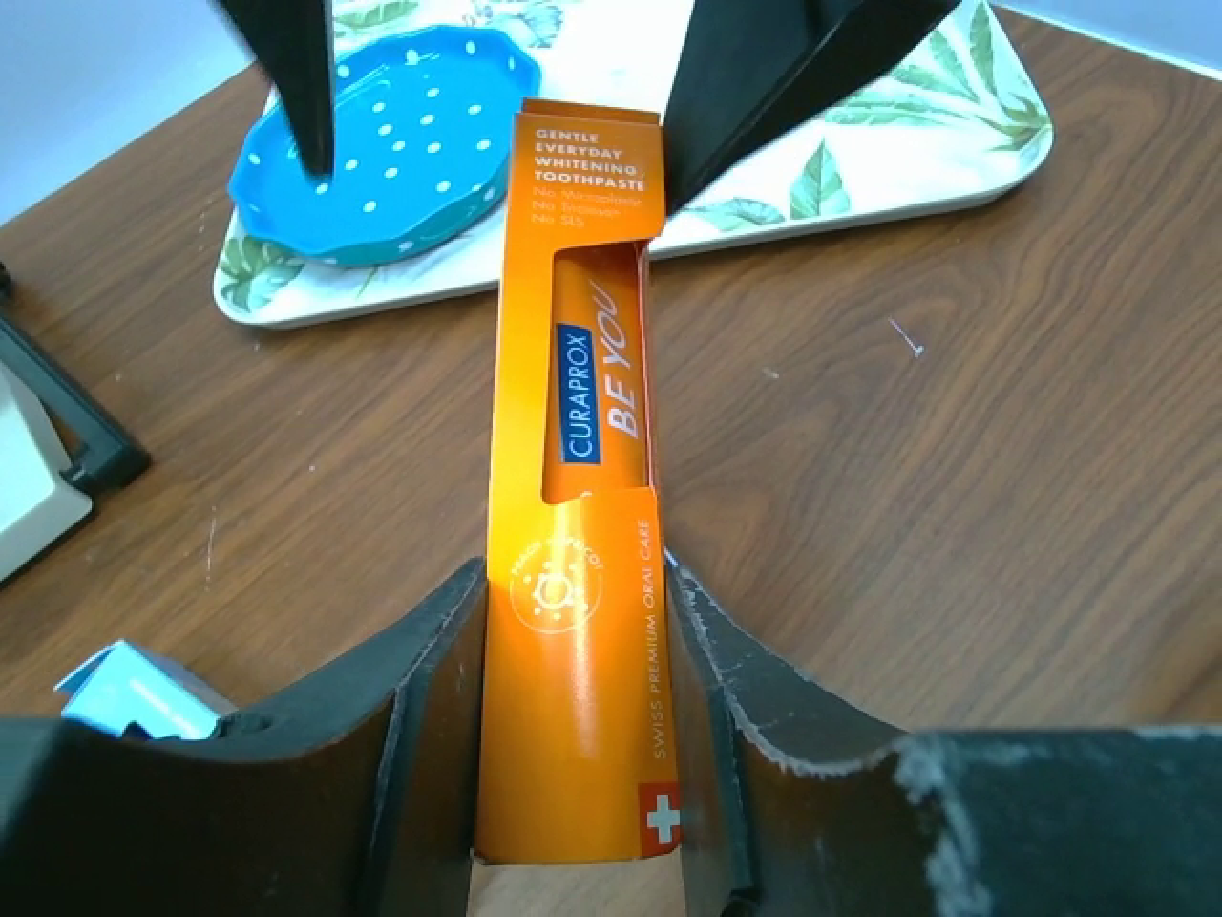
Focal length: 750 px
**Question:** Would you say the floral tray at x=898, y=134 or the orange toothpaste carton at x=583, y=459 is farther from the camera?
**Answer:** The floral tray.

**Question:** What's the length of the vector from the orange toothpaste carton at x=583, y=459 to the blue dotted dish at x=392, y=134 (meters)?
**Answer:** 0.393 m.

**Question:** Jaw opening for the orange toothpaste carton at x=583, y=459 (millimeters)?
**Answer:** 32 mm.

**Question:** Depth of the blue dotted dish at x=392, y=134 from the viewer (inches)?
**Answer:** 17.8 in.

